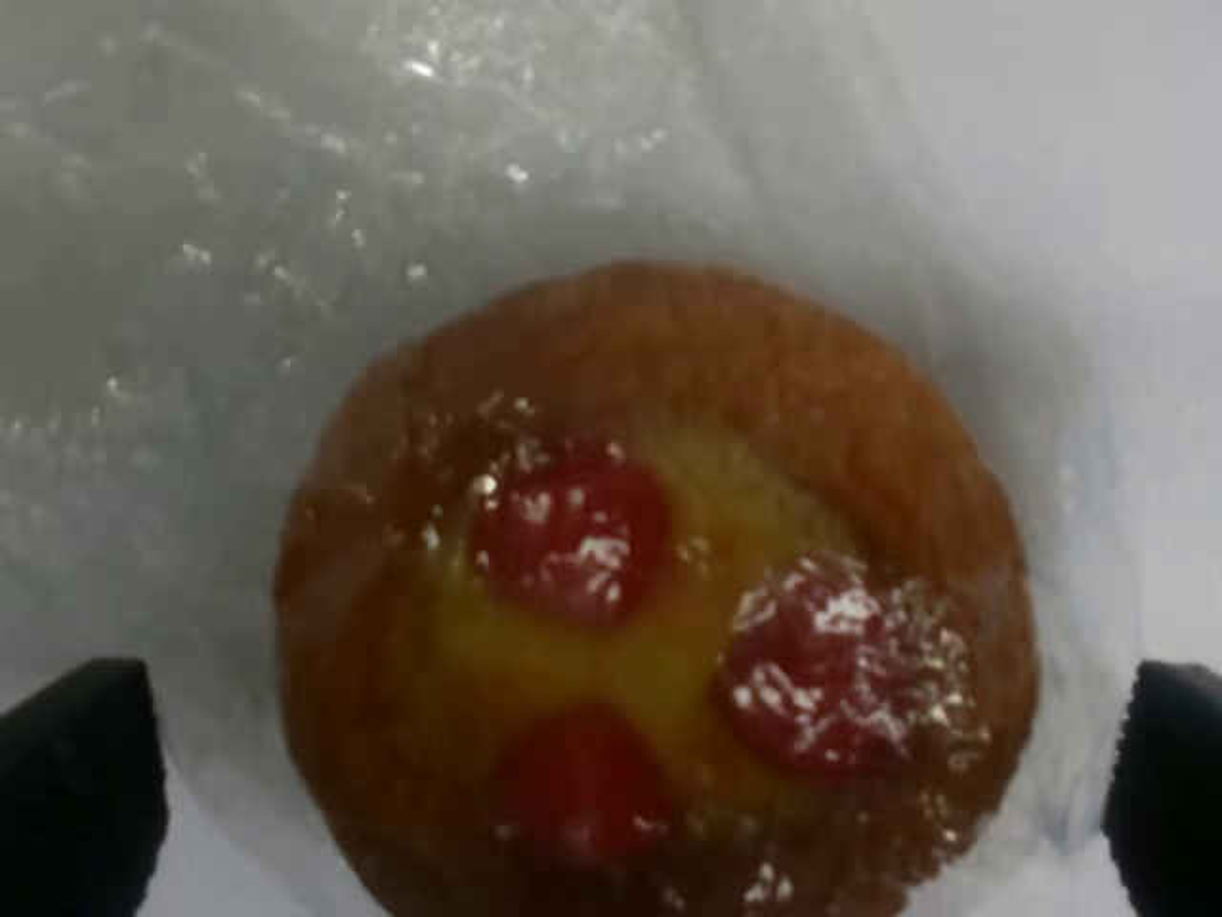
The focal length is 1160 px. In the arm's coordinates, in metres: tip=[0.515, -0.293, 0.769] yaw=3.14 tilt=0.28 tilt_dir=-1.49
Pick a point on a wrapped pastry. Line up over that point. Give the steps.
Wrapped pastry: at (659, 593)
Spot straight below the gripper: (639, 748)
Offset right in the picture: about 0.001 m
Offset up in the picture: about 0.019 m
Picture right, in the arm's axes = (cos(yaw), sin(yaw)) = (cos(3.14), sin(3.14)) = (-1.000, 0.002)
Picture up, in the arm's axes = (-sin(yaw), cos(yaw)) = (-0.002, -1.000)
Move = offset right * picture right + offset up * picture up = 0.001 * (-1.000, 0.002) + 0.019 * (-0.002, -1.000) = (-0.001, -0.019) m
Target = tip + move = (0.515, -0.293) + (-0.001, -0.019) = (0.514, -0.312) m
Distance to move = sqrt((-0.001)^2 + (-0.019)^2) = 0.019 m
Lined up to begin with (within 0.02 m)? 0.019 < 0.02, so yes
